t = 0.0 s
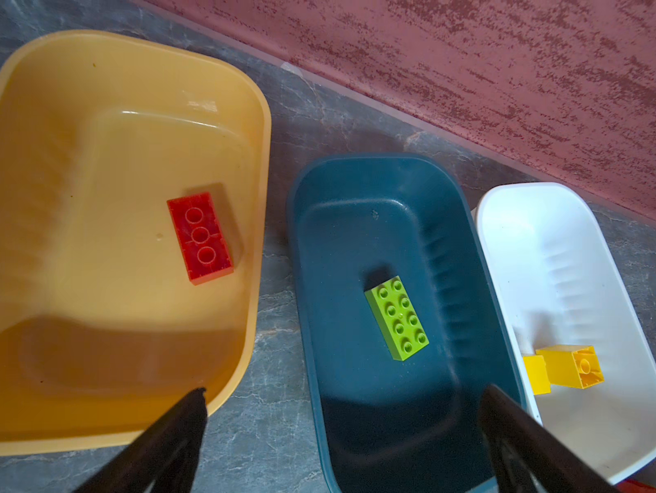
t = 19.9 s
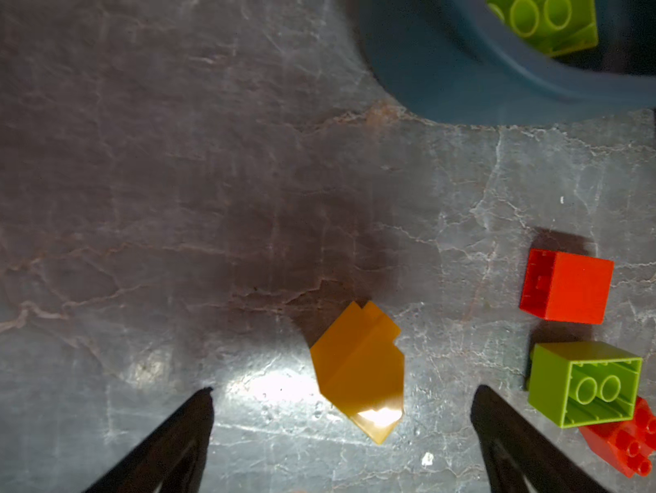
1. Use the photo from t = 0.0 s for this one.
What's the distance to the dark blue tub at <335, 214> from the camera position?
about 279 millimetres
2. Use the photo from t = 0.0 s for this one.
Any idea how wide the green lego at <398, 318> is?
about 35 millimetres
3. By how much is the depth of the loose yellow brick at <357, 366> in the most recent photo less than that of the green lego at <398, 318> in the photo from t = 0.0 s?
152 millimetres
